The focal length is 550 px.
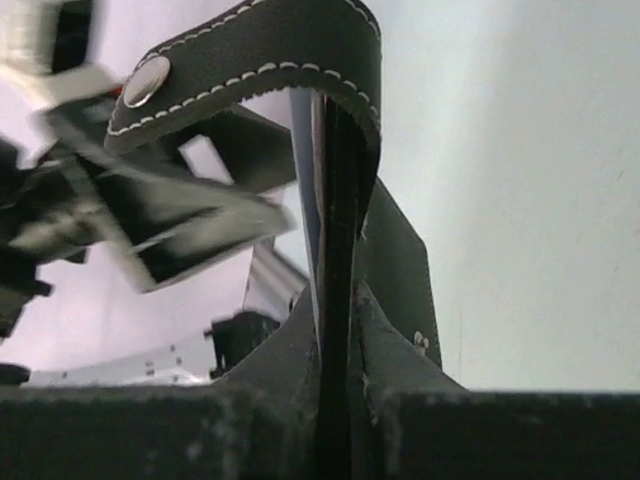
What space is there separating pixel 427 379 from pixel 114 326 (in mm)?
847

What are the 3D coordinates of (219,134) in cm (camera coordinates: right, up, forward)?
(-6.4, 6.8, 35.3)

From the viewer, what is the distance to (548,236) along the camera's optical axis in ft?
1.320

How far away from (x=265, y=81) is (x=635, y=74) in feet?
1.153

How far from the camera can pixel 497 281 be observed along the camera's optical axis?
44.5 centimetres

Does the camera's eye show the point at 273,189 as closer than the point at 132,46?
Yes

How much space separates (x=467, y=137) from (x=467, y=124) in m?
0.012

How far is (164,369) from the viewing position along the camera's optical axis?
561 millimetres

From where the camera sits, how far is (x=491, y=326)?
0.448m

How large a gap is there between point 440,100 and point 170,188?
13.49 inches

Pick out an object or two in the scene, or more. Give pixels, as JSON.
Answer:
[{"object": "black card holder", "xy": [255, 42]}]

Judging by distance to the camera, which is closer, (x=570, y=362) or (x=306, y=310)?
(x=306, y=310)

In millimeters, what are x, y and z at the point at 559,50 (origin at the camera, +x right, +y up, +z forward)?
(184, 145, 405)

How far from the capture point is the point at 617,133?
0.358 meters

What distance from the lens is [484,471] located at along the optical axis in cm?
3.1

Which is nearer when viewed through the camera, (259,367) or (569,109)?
(259,367)

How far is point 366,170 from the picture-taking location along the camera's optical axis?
0.325 feet

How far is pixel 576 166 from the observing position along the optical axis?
385 millimetres
